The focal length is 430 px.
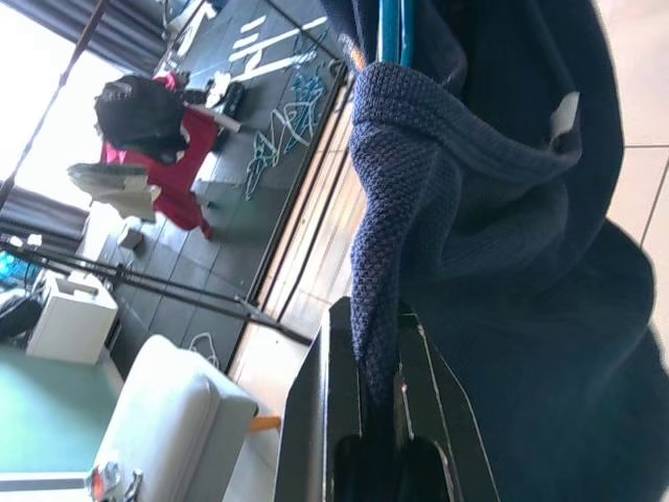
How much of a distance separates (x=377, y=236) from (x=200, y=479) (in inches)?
48.44

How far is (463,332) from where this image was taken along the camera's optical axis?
0.106m

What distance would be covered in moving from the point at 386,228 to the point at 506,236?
0.063m

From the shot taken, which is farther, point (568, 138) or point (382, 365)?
point (568, 138)

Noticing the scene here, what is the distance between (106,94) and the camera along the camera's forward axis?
1003 millimetres

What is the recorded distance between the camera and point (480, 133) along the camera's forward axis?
9.3 cm

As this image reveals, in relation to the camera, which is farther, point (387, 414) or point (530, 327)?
point (530, 327)

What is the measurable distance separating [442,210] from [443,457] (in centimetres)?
4.5

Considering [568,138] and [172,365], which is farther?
[172,365]

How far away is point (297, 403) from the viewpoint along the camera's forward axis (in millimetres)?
69

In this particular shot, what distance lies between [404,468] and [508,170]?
0.088 metres

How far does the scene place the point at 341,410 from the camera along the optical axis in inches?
2.54

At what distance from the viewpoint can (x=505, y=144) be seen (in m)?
0.117

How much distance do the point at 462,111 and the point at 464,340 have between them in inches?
2.19

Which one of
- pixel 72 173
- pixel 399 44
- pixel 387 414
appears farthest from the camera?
pixel 72 173

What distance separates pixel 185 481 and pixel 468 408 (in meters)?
1.203

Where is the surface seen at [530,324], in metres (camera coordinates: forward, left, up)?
(0.116, -0.053, -0.021)

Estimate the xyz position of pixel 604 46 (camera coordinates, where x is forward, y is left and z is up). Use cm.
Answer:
(14.5, -9.1, 6.9)

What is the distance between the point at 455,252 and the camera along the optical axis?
0.100m

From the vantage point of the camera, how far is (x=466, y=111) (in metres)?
0.082

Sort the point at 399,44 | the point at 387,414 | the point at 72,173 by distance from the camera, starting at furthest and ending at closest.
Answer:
the point at 72,173
the point at 399,44
the point at 387,414

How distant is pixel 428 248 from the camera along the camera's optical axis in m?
0.090

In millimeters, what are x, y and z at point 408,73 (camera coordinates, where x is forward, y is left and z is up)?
(77, -13, 32)
